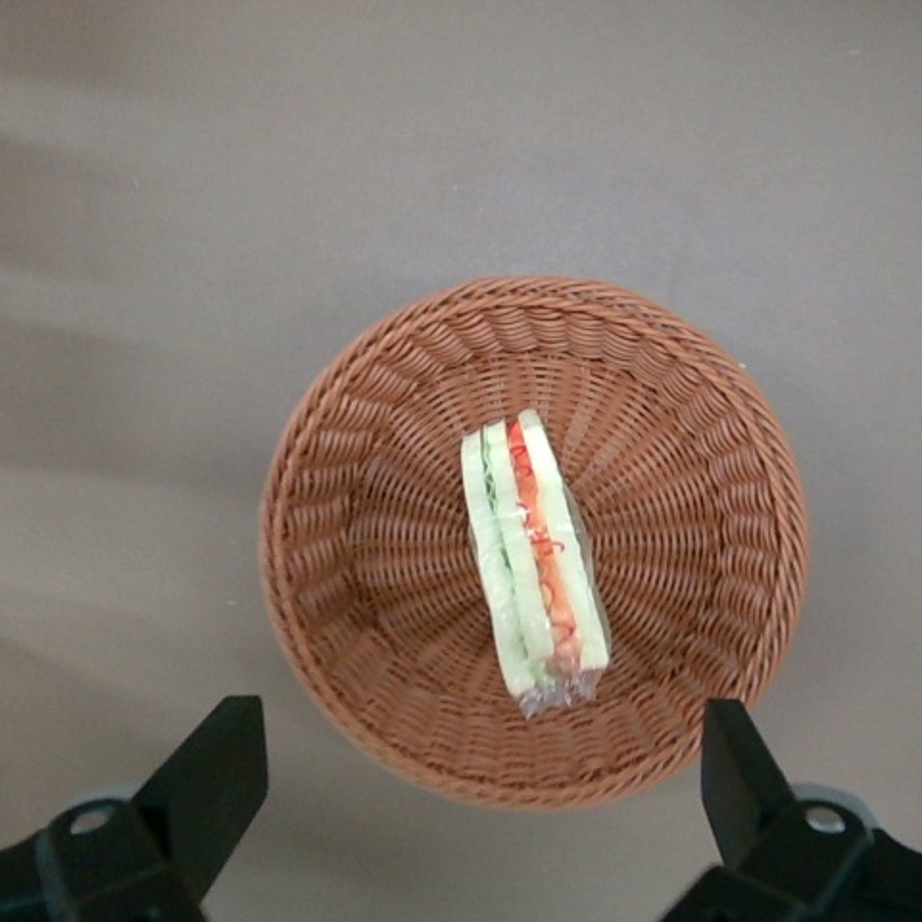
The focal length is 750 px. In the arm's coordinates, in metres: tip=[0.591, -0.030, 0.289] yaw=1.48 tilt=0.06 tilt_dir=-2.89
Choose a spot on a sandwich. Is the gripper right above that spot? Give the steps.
Sandwich: at (533, 567)
Where the gripper would land: (526, 536)
Offset right in the image ≈ 0.003 m
Offset up in the image ≈ -0.013 m
Image right, in the arm's axes = (cos(yaw), sin(yaw)) = (cos(1.48), sin(1.48)) = (0.091, 0.996)
Image up, in the arm's axes = (-sin(yaw), cos(yaw)) = (-0.996, 0.091)
Move = offset right × image right + offset up × image up = 0.003 × (0.091, 0.996) + (-0.013) × (-0.996, 0.091) = (0.013, 0.002) m
New position = tip + move = (0.591, -0.030) + (0.013, 0.002) = (0.604, -0.028) m
Distance to move = √(0.013² + 0.002²) = 0.013 m
Lined up (within 0.02 m)? 0.013 < 0.02, so yes
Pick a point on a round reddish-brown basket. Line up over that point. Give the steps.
Round reddish-brown basket: at (348, 577)
Where the gripper would land: (526, 536)
Offset right in the image ≈ -0.110 m
Offset up in the image ≈ -0.039 m
Image right, in the arm's axes = (cos(yaw), sin(yaw)) = (cos(1.48), sin(1.48)) = (0.091, 0.996)
Image up, in the arm's axes = (-sin(yaw), cos(yaw)) = (-0.996, 0.091)
Move = offset right × image right + offset up × image up = -0.110 × (0.091, 0.996) + (-0.039) × (-0.996, 0.091) = (0.029, -0.113) m
New position = tip + move = (0.591, -0.030) + (0.029, -0.113) = (0.620, -0.143) m
Distance to move = √(0.029² + (-0.113)²) = 0.117 m
Lined up already (within 0.02 m)? 0.117 ≥ 0.02, so no
